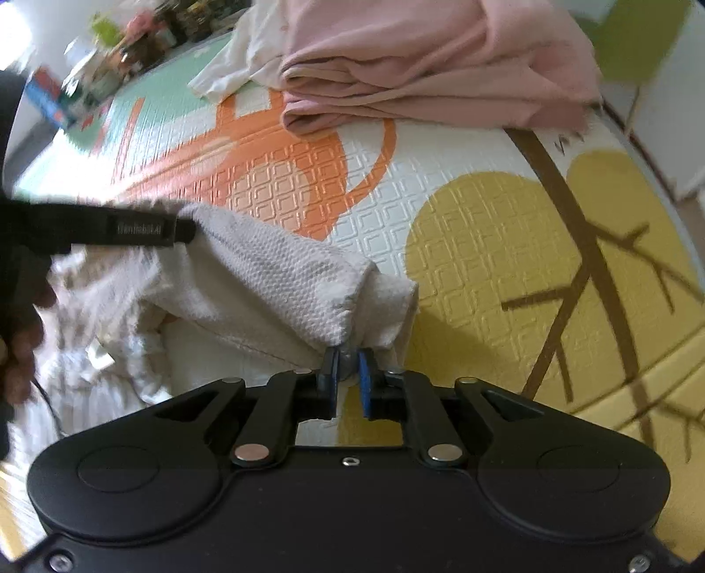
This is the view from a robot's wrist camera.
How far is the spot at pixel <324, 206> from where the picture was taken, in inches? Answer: Approximately 8.6 inches
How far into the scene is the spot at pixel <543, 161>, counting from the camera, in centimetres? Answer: Approximately 19.9 centimetres
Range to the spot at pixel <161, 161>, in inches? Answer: Approximately 11.4 inches
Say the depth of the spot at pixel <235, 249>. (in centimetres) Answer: Approximately 18.1 centimetres
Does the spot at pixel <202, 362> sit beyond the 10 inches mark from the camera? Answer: No
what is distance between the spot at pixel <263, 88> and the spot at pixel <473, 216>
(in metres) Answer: Approximately 0.256 metres
